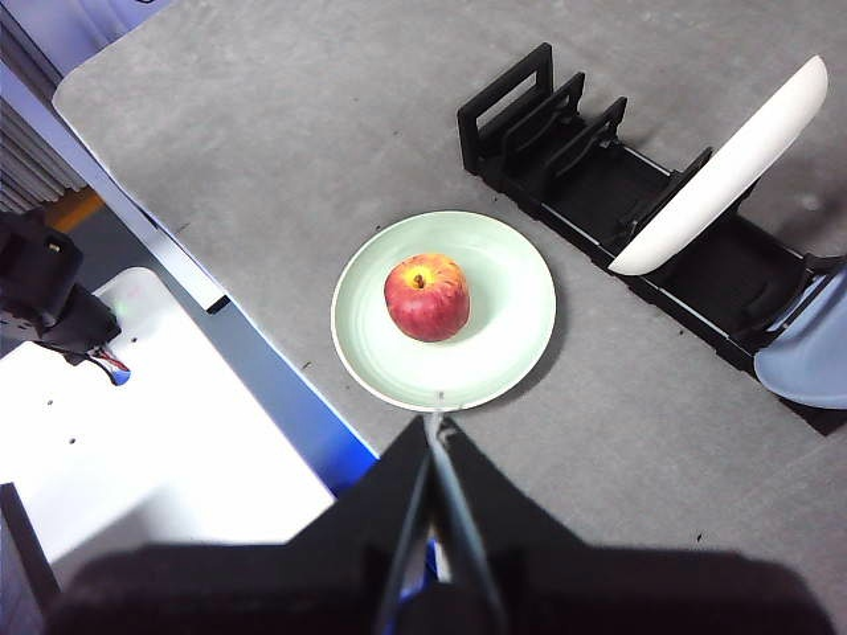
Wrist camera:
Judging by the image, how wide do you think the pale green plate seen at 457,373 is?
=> The pale green plate seen at 457,373: about 19.7 centimeters.
